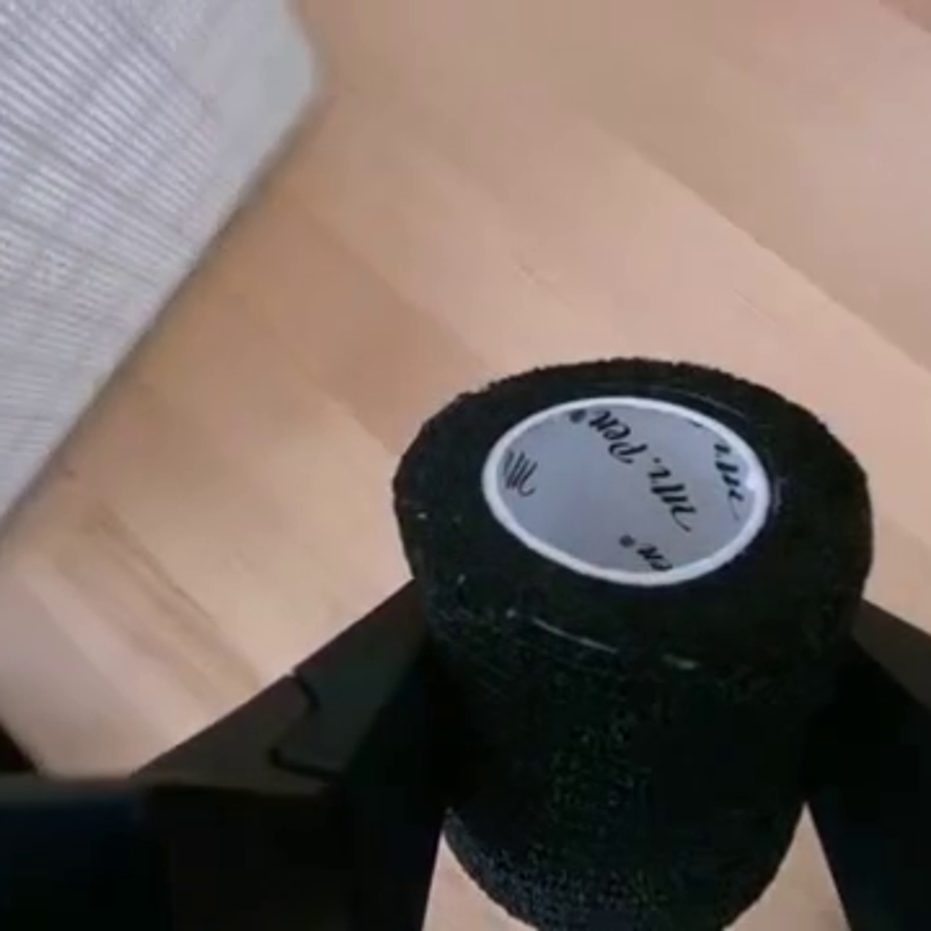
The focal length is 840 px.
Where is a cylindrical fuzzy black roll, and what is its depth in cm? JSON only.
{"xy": [632, 500], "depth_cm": 10.3}
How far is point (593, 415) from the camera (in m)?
0.10
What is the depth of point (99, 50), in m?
0.22
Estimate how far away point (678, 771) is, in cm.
7.5
